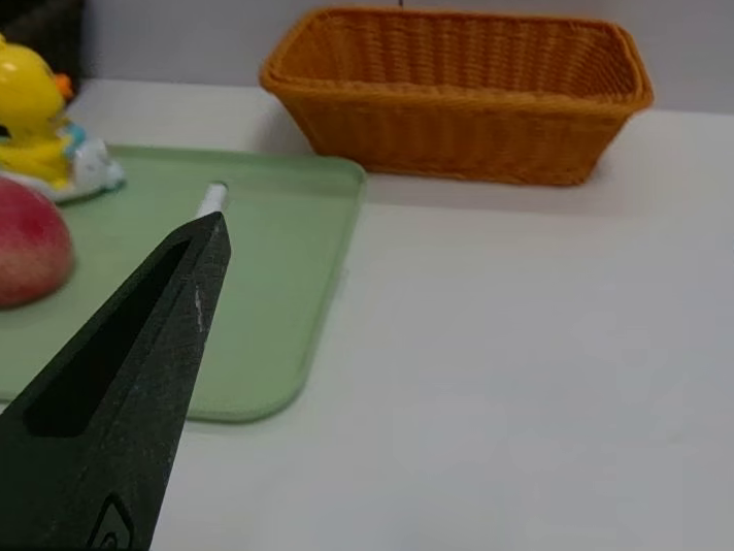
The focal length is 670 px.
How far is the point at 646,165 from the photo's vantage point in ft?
1.811

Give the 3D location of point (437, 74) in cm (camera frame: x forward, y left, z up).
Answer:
(63.0, -6.8, 19.1)

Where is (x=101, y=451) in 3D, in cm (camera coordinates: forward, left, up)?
(7.6, 2.9, -1.9)

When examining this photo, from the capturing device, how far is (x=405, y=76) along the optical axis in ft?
2.088

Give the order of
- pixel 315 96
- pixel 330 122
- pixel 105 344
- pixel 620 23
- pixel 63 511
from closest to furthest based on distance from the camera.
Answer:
pixel 63 511
pixel 105 344
pixel 315 96
pixel 330 122
pixel 620 23

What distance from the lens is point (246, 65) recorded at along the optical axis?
68.9 cm

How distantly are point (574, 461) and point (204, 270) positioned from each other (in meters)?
0.266

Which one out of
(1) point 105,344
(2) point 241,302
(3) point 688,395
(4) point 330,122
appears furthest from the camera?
(4) point 330,122

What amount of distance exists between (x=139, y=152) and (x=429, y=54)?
0.274 metres

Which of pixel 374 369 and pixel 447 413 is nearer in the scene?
pixel 447 413

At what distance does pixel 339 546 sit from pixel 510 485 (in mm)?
85

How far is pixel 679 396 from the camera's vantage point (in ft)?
1.156

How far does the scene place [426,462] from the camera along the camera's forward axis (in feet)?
1.079

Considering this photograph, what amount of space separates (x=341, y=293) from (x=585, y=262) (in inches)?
6.57

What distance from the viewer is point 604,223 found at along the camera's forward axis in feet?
1.592

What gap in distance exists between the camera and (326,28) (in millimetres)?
616

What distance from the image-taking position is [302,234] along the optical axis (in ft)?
1.579

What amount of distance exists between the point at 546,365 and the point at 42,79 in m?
0.378

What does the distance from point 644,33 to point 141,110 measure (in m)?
0.481

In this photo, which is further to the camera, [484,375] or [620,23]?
[620,23]

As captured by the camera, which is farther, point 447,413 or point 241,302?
point 241,302

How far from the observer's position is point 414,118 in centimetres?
48.9

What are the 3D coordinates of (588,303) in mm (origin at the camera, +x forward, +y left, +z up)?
(415, -141, -18)
